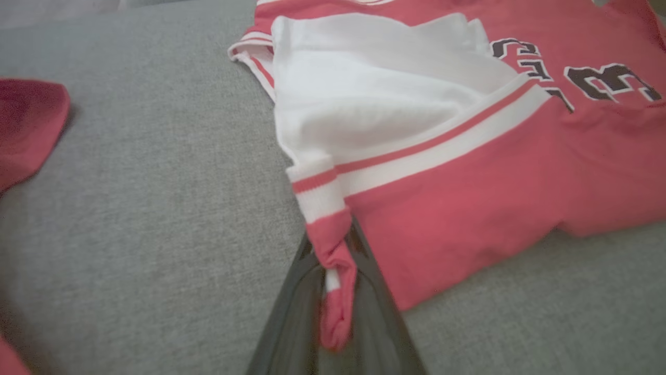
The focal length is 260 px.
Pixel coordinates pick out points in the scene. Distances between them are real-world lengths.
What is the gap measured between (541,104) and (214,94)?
0.165 meters

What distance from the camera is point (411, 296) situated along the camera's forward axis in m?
0.088

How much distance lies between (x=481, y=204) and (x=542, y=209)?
0.023m

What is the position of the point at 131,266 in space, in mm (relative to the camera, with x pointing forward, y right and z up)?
(89, -72, -24)

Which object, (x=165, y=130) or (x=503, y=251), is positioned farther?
(x=165, y=130)

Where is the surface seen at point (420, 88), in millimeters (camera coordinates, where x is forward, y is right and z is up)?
(118, 41, 51)

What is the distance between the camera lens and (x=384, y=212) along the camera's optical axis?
100 millimetres

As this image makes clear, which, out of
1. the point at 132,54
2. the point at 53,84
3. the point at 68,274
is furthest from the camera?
the point at 132,54

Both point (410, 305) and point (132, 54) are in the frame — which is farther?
point (132, 54)

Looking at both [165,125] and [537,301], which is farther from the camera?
[165,125]

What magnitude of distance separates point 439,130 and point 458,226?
0.141 feet

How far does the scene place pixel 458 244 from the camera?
94mm

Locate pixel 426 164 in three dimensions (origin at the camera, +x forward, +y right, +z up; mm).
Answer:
(107, 39, 14)

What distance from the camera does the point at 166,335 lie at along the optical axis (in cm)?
8.0

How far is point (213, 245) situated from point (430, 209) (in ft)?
0.276

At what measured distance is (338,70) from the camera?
12.5cm

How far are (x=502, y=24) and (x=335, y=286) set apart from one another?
0.812 feet

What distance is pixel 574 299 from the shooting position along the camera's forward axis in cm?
9.6

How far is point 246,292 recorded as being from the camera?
0.288 ft

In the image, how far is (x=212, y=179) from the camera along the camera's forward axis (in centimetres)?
10.8

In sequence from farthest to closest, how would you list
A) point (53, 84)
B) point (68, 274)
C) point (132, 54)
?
point (132, 54), point (53, 84), point (68, 274)

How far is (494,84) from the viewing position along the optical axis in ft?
0.421

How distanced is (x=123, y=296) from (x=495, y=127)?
0.160 metres
